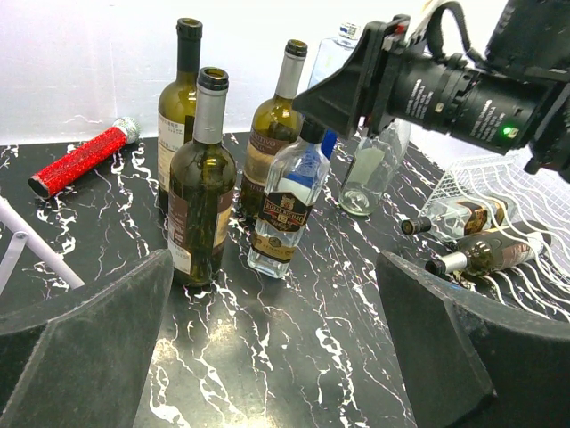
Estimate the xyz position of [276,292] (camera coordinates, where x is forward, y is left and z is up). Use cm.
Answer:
(51.3, 0.3, -11.1)

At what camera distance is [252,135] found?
508 millimetres

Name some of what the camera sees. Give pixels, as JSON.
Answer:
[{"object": "clear glass bottle", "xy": [370, 174]}]

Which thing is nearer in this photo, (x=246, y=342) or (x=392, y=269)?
(x=392, y=269)

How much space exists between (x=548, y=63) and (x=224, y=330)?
0.418 m

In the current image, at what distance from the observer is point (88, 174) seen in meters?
0.603

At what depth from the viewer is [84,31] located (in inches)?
22.02

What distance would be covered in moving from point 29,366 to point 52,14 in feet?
2.115

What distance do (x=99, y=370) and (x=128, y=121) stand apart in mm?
656

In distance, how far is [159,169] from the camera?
529mm

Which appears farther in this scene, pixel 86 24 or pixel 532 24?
pixel 86 24

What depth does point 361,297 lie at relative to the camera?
0.541m

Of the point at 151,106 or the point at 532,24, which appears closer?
the point at 532,24

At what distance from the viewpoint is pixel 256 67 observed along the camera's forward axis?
29.05 inches

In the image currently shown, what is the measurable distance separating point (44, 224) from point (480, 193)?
2.565ft

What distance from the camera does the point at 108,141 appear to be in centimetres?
62.3

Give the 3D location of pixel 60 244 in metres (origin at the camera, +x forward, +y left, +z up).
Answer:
(0.489, 0.309, -0.039)

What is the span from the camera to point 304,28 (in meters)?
0.724
